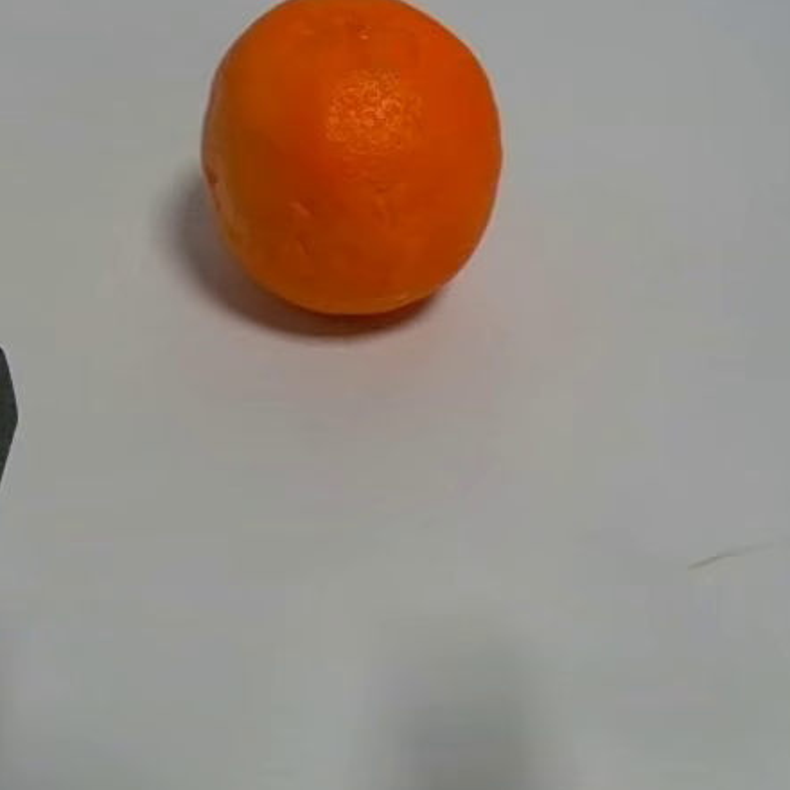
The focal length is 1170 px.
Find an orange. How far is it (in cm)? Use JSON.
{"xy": [352, 151], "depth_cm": 25.6}
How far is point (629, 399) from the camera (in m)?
0.297
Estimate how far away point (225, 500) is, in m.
0.261
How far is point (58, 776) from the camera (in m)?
0.212
